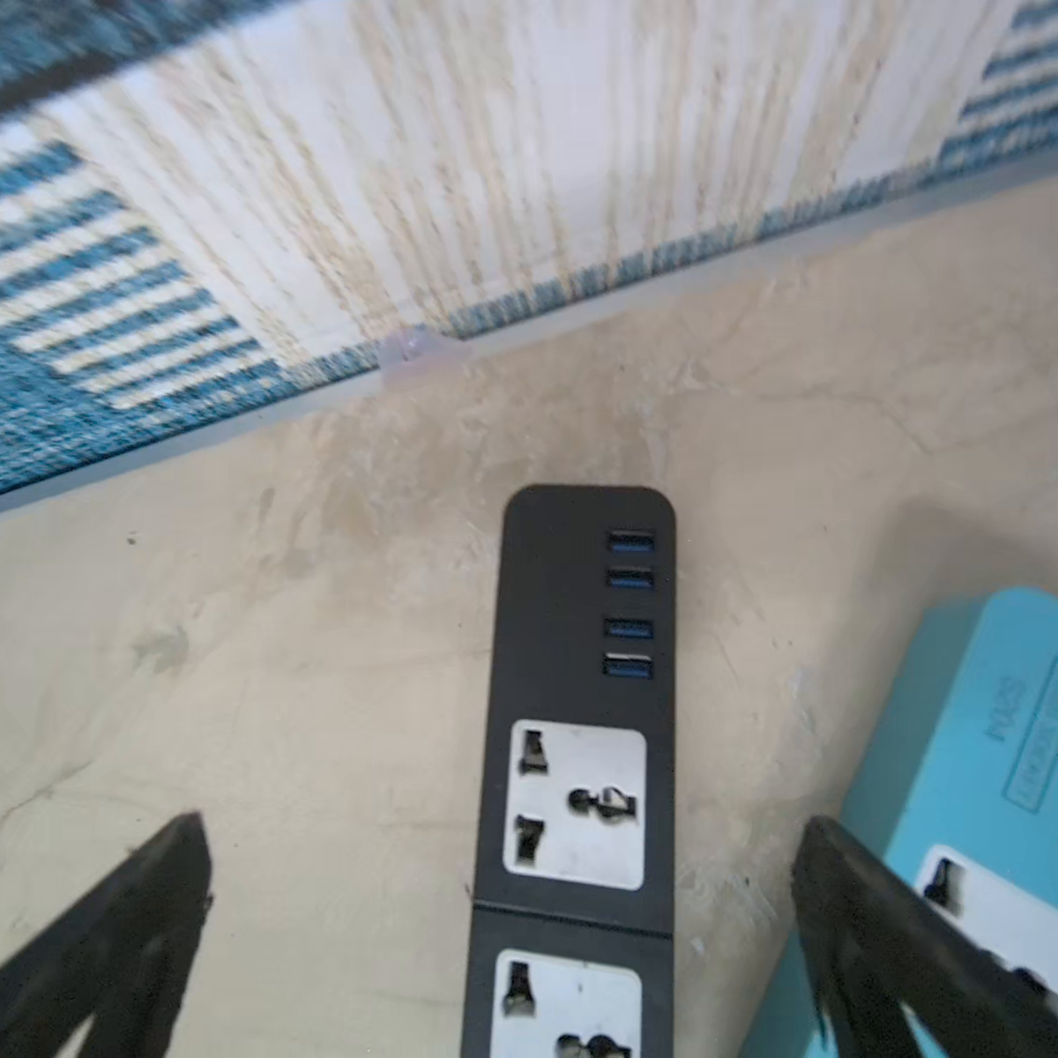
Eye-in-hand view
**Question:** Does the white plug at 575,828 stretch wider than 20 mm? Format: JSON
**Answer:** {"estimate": true}

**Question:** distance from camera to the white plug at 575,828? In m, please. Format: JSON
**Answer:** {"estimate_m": 0.151}

